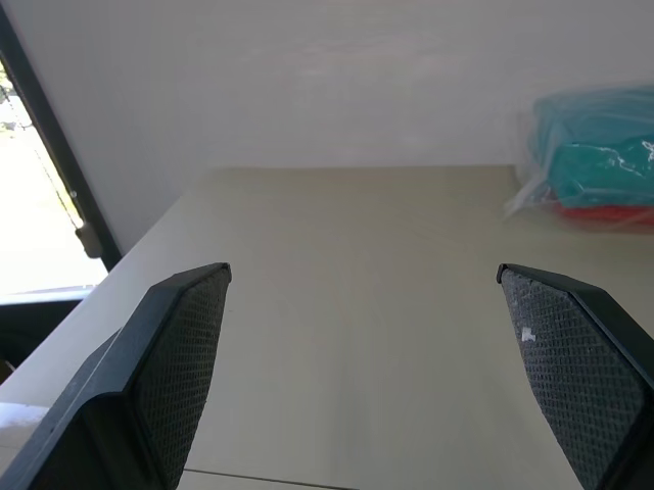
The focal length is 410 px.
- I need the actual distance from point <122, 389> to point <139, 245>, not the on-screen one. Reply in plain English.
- They're about 44.3 centimetres apart.
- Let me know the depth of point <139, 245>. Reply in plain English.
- Around 45.9 centimetres.
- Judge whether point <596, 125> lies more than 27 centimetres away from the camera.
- yep
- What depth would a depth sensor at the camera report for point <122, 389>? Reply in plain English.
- 5.7 centimetres from the camera.
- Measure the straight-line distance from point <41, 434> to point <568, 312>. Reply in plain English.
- ~8.7 centimetres
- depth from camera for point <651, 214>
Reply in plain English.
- Estimated at 34.5 centimetres.
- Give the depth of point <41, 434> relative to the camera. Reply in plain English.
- Its depth is about 5.4 centimetres.
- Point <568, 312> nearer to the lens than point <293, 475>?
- yep
